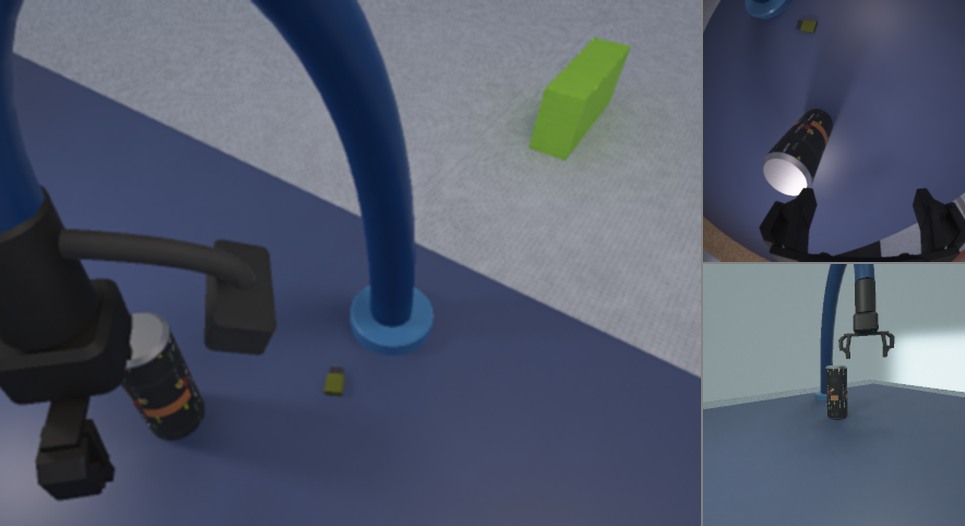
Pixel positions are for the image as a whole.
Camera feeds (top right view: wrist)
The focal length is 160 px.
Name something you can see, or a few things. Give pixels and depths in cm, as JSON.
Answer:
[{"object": "plug", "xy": [807, 25], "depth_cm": 18.9}, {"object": "can", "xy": [798, 153], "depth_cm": 13.8}]

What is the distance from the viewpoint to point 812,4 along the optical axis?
7.12 inches

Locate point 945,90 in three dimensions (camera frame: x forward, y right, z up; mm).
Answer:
(198, 174, 66)

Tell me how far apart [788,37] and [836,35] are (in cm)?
7.5

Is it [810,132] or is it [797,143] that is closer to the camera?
[797,143]

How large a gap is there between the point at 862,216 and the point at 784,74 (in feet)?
1.167

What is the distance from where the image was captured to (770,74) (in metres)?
0.237

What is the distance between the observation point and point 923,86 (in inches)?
8.02

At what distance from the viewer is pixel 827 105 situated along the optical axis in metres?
0.244

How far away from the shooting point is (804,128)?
7.00 inches

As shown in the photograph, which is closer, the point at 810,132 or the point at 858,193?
the point at 810,132

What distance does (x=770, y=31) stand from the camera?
20.6cm

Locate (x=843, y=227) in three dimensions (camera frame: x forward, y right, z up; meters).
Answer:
(0.383, 0.016, -0.268)

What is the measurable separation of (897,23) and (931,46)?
6.0 centimetres

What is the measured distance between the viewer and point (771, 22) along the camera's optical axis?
20.0cm

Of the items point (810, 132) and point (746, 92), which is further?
point (746, 92)

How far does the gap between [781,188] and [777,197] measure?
264 millimetres

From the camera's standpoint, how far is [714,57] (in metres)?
0.237
